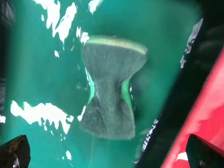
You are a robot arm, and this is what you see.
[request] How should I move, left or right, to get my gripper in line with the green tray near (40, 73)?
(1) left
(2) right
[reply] 1
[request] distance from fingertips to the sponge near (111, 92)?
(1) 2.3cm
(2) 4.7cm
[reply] 2
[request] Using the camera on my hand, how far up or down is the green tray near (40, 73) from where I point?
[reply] up: 1.4cm
